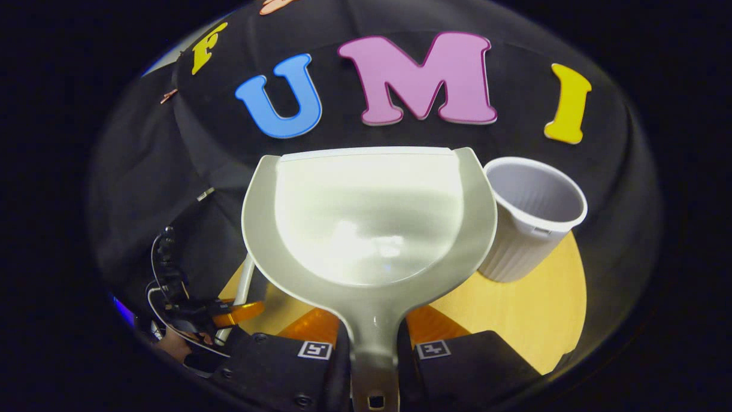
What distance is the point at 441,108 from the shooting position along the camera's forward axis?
0.371m

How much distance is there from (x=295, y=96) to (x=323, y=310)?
1.854 ft

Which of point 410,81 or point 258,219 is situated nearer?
point 258,219

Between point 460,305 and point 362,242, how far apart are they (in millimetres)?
384

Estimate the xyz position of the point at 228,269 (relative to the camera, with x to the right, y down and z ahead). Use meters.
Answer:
(-0.680, 0.348, 0.716)

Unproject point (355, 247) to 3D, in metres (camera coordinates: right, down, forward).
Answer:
(-0.009, 0.038, 0.152)

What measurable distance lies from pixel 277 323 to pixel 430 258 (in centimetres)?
51.5

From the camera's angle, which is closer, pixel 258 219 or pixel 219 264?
pixel 258 219

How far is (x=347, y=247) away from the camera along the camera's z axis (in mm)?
152

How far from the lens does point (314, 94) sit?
424 millimetres

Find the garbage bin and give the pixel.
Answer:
(530, 217)

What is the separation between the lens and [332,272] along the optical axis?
14.3 cm

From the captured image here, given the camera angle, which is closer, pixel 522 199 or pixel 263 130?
pixel 522 199

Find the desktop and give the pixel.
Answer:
(527, 312)

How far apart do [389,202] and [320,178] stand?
67mm

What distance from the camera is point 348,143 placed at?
21.37 inches

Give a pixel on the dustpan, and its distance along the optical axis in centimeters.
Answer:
(372, 224), 15.7 centimeters

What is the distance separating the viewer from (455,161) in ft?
0.531

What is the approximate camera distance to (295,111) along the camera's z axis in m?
0.477

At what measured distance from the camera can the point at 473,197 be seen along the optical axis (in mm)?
141
